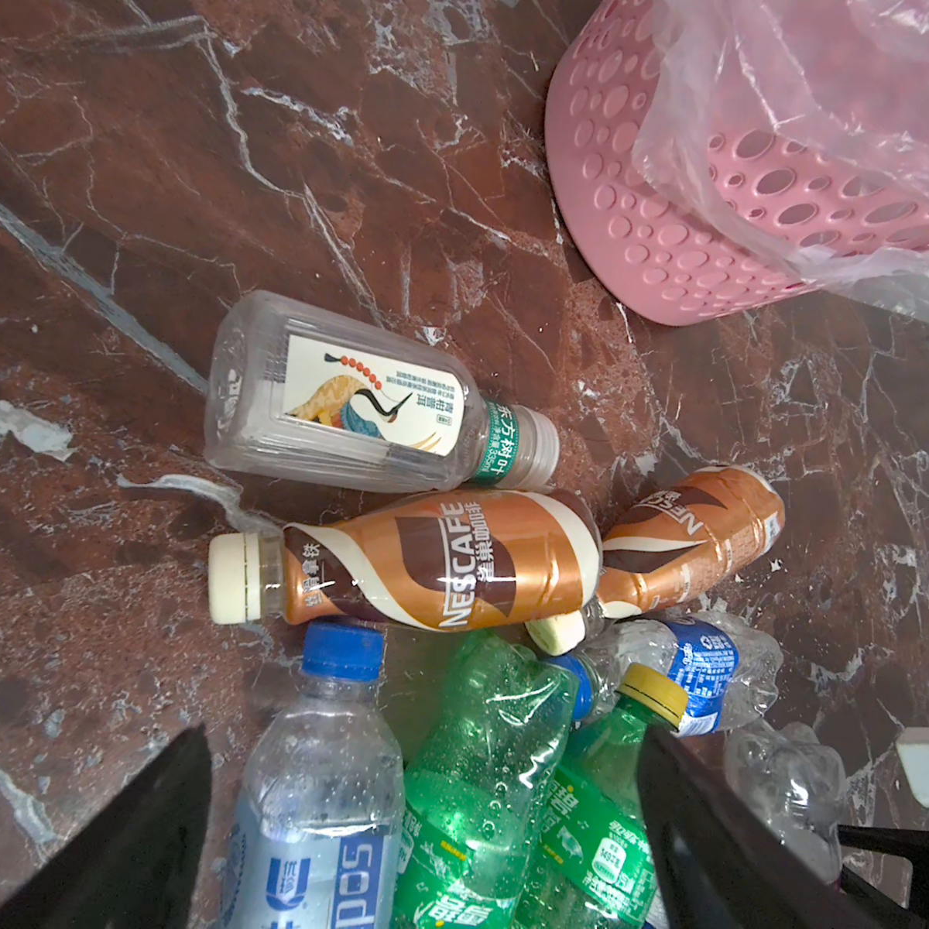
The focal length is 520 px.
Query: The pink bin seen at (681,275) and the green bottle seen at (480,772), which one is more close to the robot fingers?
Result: green bottle
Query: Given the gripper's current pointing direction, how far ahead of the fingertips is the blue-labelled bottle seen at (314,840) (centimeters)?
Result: 4.2
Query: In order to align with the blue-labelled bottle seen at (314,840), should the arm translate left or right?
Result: left
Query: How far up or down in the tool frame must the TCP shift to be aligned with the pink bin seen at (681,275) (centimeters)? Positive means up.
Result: 4.2
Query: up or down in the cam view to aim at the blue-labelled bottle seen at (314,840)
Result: down
